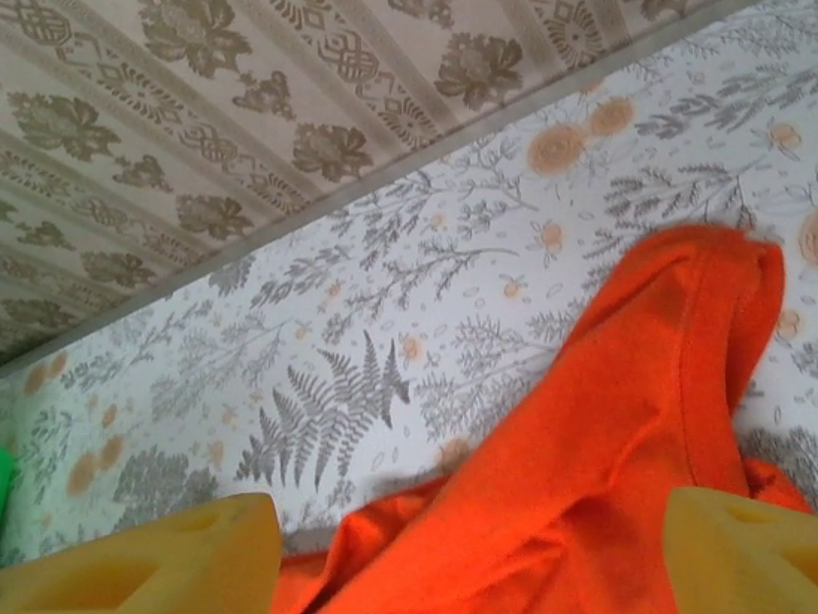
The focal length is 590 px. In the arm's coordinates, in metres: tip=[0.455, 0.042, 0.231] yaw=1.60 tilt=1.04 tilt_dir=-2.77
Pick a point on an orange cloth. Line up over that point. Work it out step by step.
Orange cloth: at (524, 553)
Going straight down, the gripper lands at: (710, 576)
Gap right in the image ≈ -0.083 m
Gap up in the image ≈ 0.014 m
Image right, in the arm's axes = (cos(yaw), sin(yaw)) = (cos(1.60), sin(1.60)) = (-0.029, 1.000)
Image up, in the arm's axes = (-sin(yaw), cos(yaw)) = (-1.000, -0.029)
Move = gap right · image right + gap up · image up = -0.083 · (-0.029, 1.000) + 0.014 · (-1.000, -0.029) = (-0.012, -0.083) m
Goal = tip + move = (0.455, 0.042) + (-0.012, -0.083) = (0.443, -0.041) m
Distance to move = √((-0.012)² + (-0.083)²) = 0.084 m
Lined up already (within 0.02 m)? 0.084 ≥ 0.02, so no
